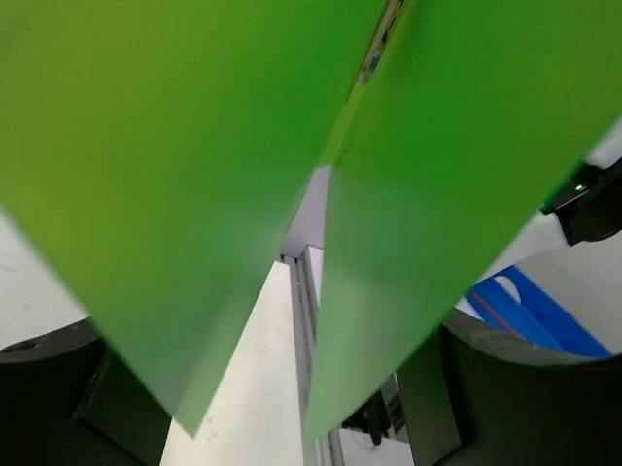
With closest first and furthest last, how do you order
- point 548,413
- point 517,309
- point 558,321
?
point 548,413 → point 517,309 → point 558,321

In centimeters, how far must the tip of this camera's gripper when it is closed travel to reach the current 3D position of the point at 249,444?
32.2

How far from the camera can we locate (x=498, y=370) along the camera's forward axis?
0.06 m

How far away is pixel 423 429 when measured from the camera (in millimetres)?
101

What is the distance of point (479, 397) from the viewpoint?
2.69 inches

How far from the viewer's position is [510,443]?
0.06m

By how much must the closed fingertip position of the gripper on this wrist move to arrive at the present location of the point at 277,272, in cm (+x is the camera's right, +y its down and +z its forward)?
(-4.1, 4.6, 52.6)

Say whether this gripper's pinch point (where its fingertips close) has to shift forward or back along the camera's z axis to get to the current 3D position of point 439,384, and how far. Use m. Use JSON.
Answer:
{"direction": "back", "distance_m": 0.061}

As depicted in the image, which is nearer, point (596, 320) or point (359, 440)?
point (359, 440)

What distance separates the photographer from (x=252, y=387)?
1.491 feet

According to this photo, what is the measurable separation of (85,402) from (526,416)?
0.260 ft

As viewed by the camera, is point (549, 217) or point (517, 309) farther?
point (517, 309)

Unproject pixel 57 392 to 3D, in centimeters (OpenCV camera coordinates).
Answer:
(-4.4, 2.8, 6.7)

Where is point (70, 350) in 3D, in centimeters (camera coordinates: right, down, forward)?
(-4.5, 2.2, 7.2)

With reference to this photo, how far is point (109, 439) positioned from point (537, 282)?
1.01 metres

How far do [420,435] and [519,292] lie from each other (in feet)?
2.67

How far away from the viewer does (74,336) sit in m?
0.08

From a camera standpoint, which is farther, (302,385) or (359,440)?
(302,385)

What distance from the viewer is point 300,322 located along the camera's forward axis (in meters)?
0.59

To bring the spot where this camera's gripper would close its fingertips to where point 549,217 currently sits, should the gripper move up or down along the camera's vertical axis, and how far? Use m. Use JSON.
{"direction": "up", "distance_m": 0.037}

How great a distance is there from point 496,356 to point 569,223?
0.43 meters

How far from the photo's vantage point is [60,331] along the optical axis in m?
0.09

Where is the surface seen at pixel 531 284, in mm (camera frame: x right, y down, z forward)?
(473, 100, 786)

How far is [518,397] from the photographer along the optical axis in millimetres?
56

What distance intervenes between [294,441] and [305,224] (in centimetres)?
42.3

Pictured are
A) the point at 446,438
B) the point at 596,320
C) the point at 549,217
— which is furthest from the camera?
the point at 596,320

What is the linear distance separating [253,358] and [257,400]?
60 mm
